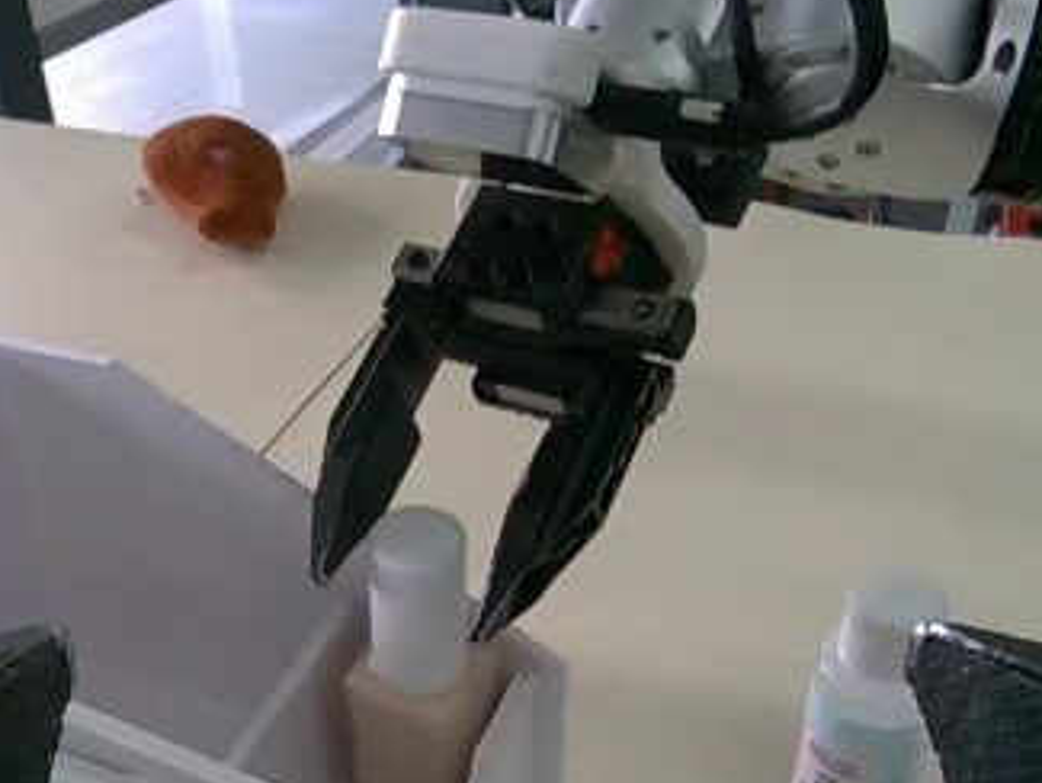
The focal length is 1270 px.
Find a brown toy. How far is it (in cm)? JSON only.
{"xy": [219, 171], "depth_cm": 69.7}
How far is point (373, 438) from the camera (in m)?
0.311
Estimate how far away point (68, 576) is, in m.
0.376
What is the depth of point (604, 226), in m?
0.293
